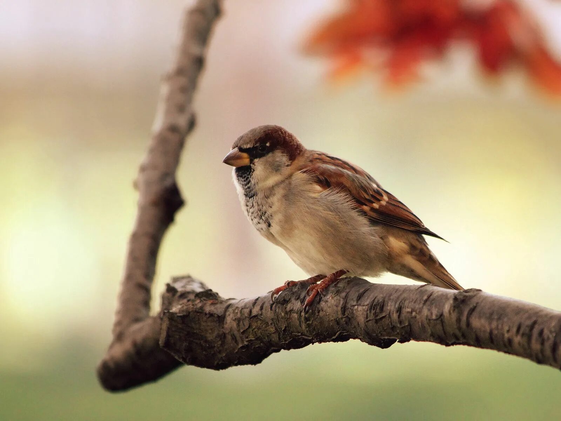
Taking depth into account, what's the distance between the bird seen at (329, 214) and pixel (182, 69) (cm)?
9.9 centimetres or so.

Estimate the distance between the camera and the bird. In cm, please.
43.3 centimetres, roughly.

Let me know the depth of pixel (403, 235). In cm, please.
I'd say 44.7 centimetres.

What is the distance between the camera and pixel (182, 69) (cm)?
About 45.8 centimetres.

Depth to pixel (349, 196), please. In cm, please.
It's 44.1 centimetres away.

